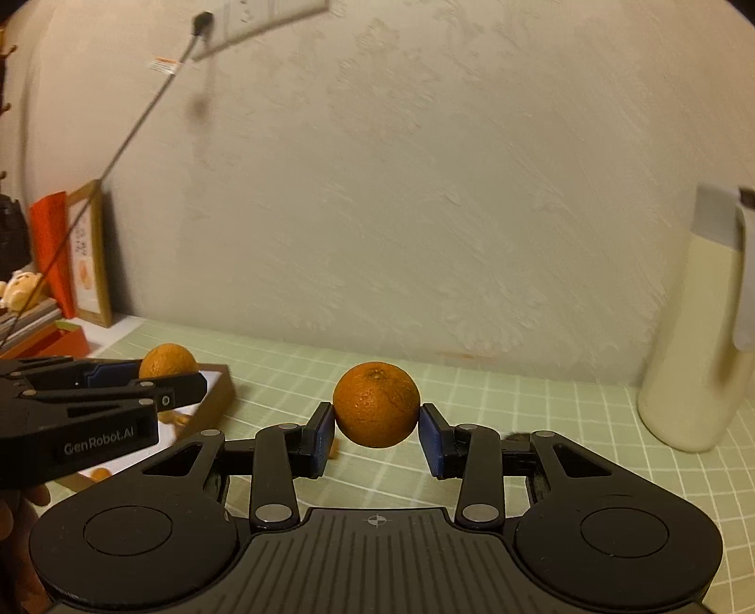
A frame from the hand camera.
**Question:** The brownish fruit seen at x=376, y=397 width? Roughly is fine. Don't use digits.
**Answer:** Thirty-four millimetres

**Question:** depth from camera for the brownish fruit seen at x=376, y=397
Roughly is fine. Don't use digits.
**Answer:** One hundred thirty-three millimetres

